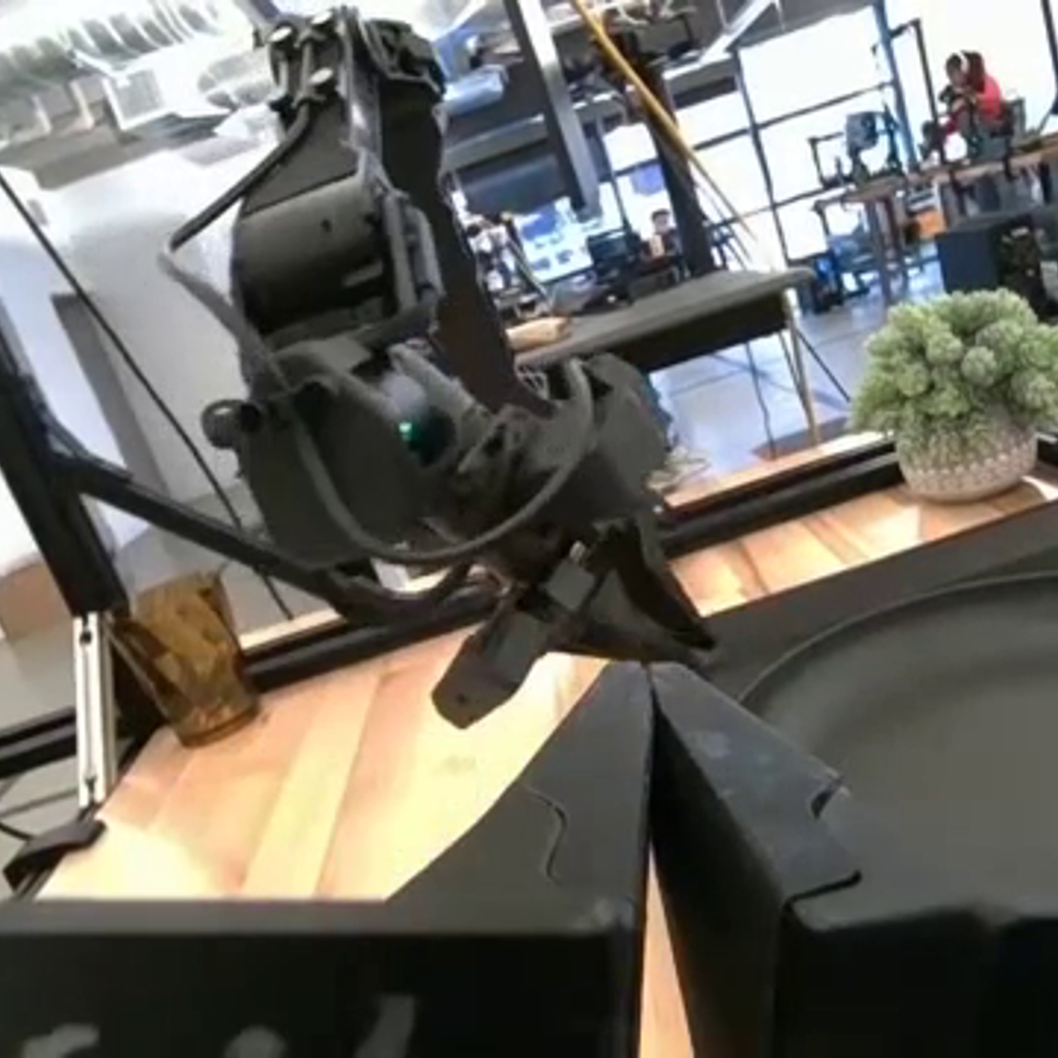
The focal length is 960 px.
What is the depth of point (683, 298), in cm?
128.8
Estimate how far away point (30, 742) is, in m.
0.790
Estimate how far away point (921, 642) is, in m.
0.511
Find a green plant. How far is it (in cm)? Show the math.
Location: (971, 362)
Edges: (956, 294), (971, 434)
Span in the image = √((971 - 956)² + (434 - 294)²) = 141 px
Actual span ≈ 9.7 cm
Depth = focal length · actual span / span in the image = 960 · 9.7 / 141 = 66.0 cm
